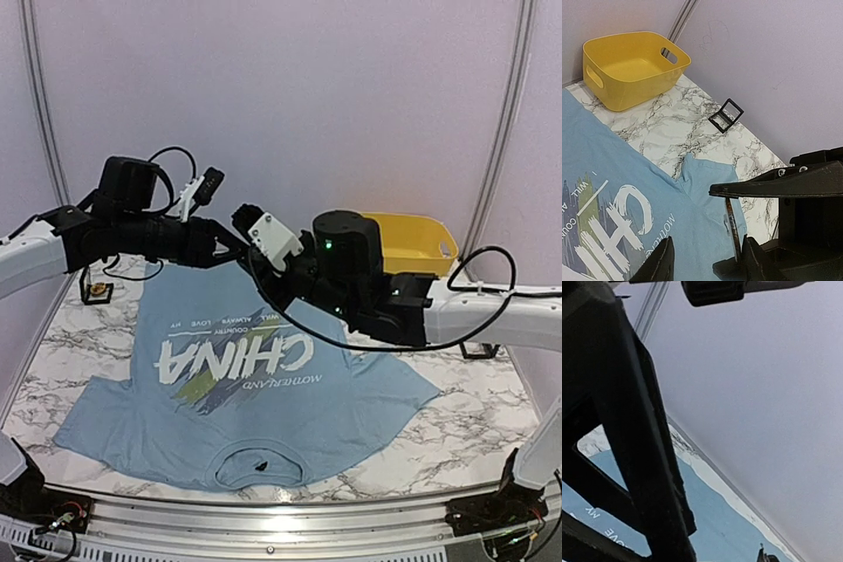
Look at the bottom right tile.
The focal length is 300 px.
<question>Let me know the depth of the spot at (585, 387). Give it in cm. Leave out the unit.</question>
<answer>5.5</answer>
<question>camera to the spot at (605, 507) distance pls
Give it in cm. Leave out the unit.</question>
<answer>11.3</answer>
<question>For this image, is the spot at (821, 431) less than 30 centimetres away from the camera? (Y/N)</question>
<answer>N</answer>
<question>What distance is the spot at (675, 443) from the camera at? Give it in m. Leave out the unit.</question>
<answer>0.653</answer>
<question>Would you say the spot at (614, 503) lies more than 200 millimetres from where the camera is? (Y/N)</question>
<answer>N</answer>
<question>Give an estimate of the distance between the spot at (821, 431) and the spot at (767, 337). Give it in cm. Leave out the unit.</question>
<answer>20.5</answer>
